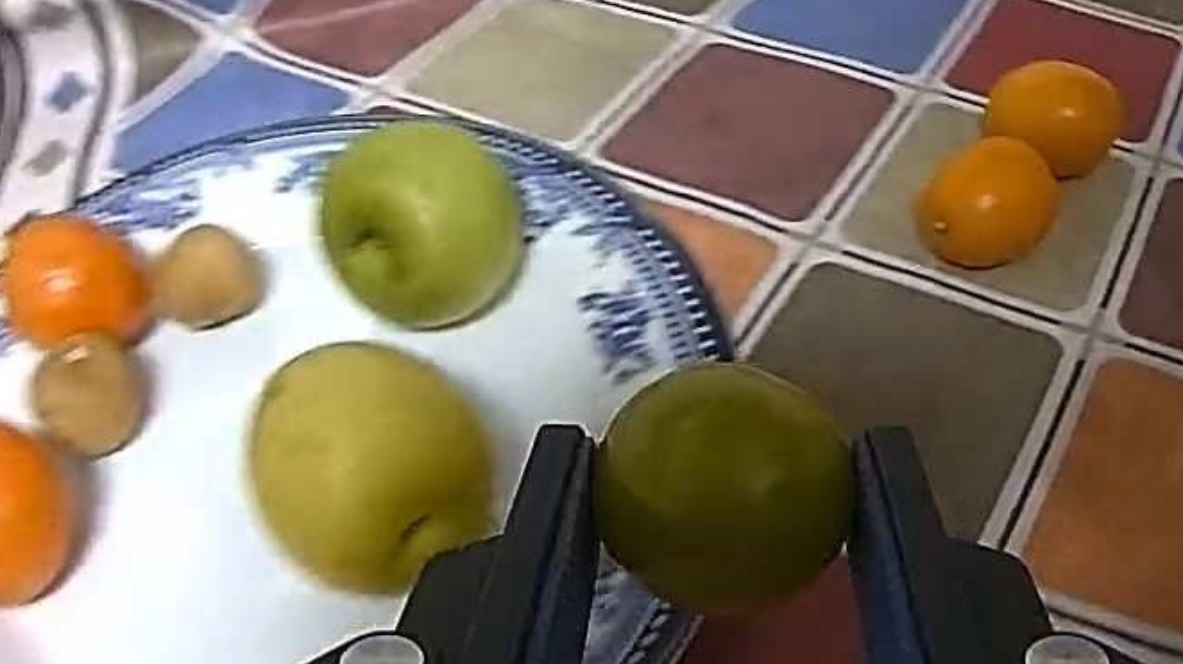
Prompt: Which way does the green apple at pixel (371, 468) slide in the picture if it's pulled toward the larger yellow-green fruit at pixel (718, 476), right or left?
Response: right

Prompt: To pan the camera from the larger yellow-green fruit at pixel (718, 476) toward the green apple, which way should it turn, right or left?
Response: left

Prompt: Measuring x from the photo's centre, increasing to the right, is the blue-and-white plate at pixel (181, 605)'s horizontal error negative or positive?
Response: negative

